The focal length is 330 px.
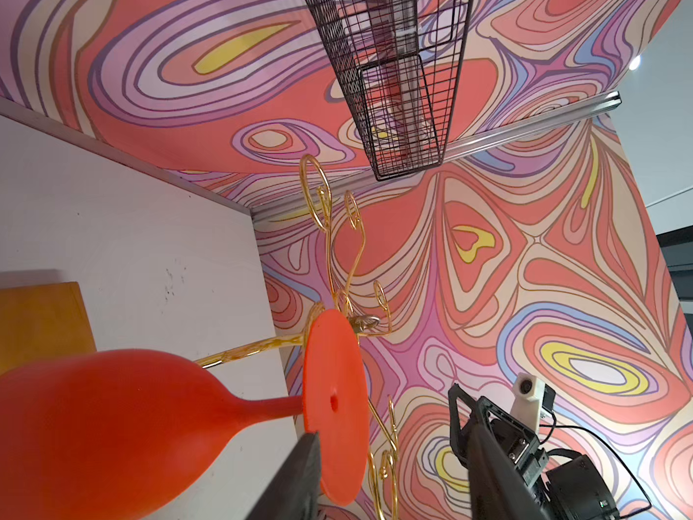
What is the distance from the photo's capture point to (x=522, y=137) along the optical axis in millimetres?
777

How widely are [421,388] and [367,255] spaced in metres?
0.341

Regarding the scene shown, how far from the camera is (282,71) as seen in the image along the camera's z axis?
491 millimetres

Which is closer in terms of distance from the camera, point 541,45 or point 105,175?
point 105,175

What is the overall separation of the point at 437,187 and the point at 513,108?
239mm

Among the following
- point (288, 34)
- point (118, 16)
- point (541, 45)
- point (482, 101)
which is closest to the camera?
point (118, 16)

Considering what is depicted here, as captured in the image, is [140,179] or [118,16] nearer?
[118,16]

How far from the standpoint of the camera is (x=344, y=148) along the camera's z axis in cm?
73.9

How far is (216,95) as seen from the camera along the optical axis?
507 millimetres

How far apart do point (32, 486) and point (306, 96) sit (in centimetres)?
53.0

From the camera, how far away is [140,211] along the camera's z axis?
542mm

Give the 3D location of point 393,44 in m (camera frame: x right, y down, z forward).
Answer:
(0.063, -0.256, 0.418)

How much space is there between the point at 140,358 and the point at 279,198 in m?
0.755

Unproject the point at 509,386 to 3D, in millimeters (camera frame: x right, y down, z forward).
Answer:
(389, 280, 735)

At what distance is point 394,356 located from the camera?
814 millimetres

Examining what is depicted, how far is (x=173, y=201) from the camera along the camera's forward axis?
61.9cm

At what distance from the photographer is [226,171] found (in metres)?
0.712

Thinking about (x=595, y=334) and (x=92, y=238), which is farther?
(x=595, y=334)

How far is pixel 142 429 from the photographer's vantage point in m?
0.151

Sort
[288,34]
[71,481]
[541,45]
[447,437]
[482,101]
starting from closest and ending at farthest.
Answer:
[71,481] → [288,34] → [541,45] → [482,101] → [447,437]

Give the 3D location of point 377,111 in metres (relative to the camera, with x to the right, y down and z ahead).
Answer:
(0.063, -0.264, 0.625)

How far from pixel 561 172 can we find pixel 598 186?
0.296 feet

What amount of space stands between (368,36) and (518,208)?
539 mm
